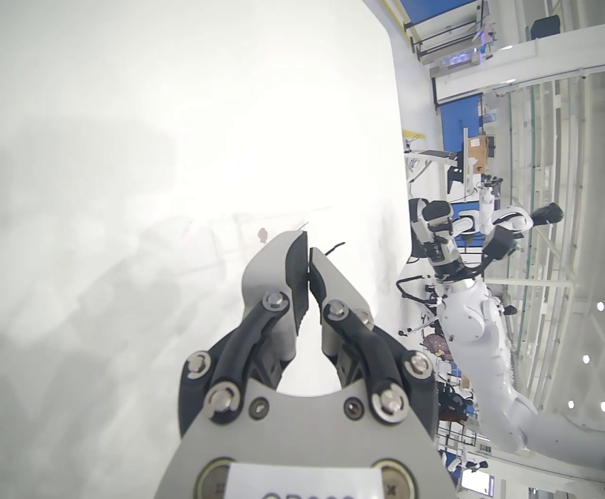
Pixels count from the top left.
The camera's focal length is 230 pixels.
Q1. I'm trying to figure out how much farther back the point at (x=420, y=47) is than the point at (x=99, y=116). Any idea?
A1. 369.5 cm

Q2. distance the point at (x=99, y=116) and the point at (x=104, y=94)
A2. 1.3 cm

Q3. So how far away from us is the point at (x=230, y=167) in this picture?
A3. 18.2 cm

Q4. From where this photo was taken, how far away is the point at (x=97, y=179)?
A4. 11.3 cm

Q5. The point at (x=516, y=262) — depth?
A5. 487.8 cm

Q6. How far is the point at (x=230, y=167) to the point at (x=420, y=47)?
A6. 549.9 cm

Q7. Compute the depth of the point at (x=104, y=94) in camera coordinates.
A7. 11.3 cm

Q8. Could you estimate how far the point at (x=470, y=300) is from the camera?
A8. 43.1 cm

